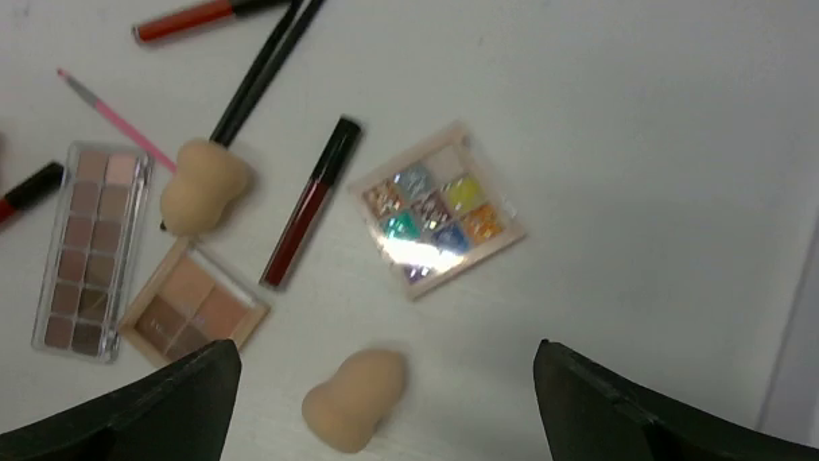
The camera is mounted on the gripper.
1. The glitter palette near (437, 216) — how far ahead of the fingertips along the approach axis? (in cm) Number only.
12.8
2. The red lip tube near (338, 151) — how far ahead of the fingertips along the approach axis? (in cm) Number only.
15.8
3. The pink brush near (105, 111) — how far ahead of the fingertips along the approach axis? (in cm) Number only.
21.1
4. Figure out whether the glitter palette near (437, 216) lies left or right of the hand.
right
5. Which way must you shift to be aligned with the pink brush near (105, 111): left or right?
left
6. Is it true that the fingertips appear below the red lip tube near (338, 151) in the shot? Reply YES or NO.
YES
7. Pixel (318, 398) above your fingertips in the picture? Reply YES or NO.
NO
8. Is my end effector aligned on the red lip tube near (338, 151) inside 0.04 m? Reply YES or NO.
NO
